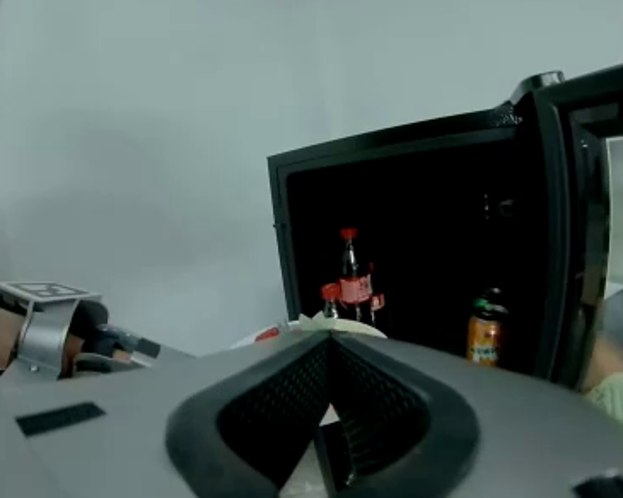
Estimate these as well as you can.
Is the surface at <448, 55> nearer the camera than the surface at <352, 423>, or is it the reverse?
surface at <352, 423>
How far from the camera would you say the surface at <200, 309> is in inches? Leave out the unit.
25.3
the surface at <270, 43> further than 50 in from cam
no
